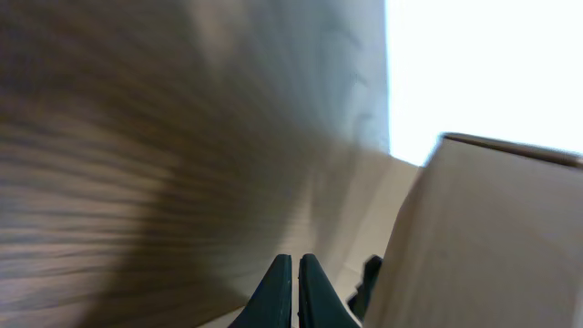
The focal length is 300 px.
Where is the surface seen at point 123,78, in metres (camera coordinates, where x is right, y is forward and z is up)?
(-0.053, 0.091, 0.027)

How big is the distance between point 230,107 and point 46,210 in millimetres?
84

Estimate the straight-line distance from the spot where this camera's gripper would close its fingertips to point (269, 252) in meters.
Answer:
0.193

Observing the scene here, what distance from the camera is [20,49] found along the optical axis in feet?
0.221

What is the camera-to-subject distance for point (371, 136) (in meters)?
0.544

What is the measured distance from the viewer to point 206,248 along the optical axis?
0.175 m

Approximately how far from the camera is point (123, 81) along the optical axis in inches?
3.60

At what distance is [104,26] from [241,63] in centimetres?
6.5

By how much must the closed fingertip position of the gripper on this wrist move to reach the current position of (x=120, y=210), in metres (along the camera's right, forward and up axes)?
(-0.063, 0.014, 0.017)

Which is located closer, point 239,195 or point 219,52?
point 219,52

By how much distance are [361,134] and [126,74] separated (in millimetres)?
395

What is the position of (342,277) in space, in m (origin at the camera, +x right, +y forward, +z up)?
(0.155, 0.930, -0.356)

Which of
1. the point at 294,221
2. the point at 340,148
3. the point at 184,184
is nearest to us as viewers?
the point at 184,184

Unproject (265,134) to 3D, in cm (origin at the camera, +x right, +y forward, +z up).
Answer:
(-1.8, 18.7, 1.9)

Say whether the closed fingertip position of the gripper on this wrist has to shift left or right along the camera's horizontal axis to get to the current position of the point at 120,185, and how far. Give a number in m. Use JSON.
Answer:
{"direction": "left", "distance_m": 0.061}

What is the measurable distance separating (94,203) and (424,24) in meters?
0.378

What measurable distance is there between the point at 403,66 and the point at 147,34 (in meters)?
0.420

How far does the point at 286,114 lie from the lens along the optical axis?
203mm

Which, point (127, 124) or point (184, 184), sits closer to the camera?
point (127, 124)

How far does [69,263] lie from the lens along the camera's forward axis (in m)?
0.099

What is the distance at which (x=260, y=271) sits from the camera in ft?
0.917

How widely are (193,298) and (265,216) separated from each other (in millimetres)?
80

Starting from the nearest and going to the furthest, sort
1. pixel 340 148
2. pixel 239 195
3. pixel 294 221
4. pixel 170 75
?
pixel 170 75, pixel 239 195, pixel 294 221, pixel 340 148

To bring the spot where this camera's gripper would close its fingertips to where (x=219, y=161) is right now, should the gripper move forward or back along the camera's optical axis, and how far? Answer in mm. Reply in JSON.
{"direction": "forward", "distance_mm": 59}

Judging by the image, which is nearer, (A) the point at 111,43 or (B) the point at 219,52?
(A) the point at 111,43

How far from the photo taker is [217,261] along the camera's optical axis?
0.193 metres

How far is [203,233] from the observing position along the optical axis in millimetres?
166
